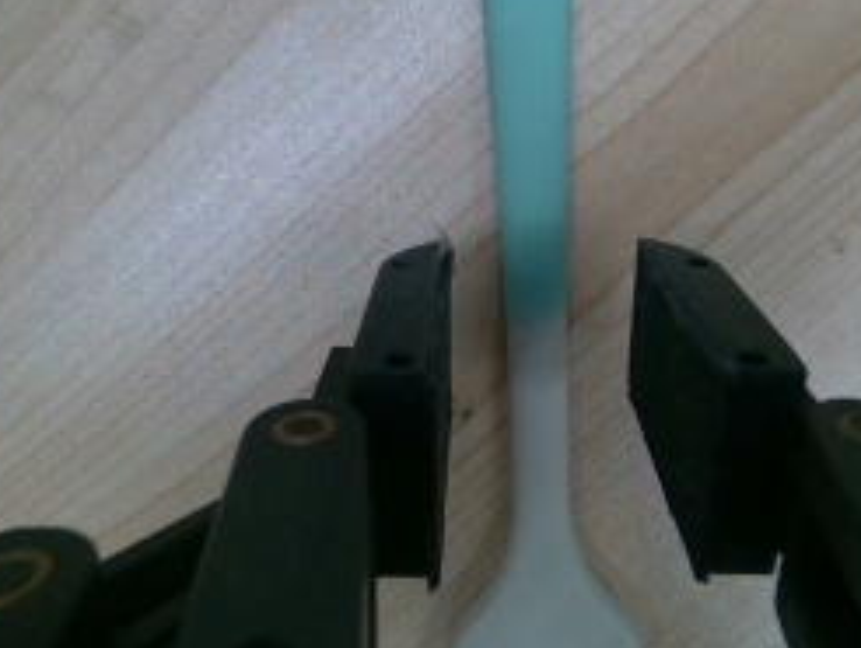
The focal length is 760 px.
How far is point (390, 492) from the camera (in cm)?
7.7
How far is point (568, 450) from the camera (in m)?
0.125
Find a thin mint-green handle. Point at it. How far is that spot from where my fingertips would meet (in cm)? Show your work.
Where the fingertips would meet: pixel (530, 313), depth ≈ 11.4 cm
Thin mint-green handle: pixel (523, 103), depth ≈ 11.4 cm
Forward = object depth − fingertip depth = 11.4 − 11.4 = 0.0 cm
Right of the fingertips ≈ -0.1 cm
Down from the fingertips ≈ -3.1 cm
Distance = √(forward² + right² + down²) = √(0.0² + (-0.1)² + (-3.1)²) = 3.1 cm
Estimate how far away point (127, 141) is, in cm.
12.0
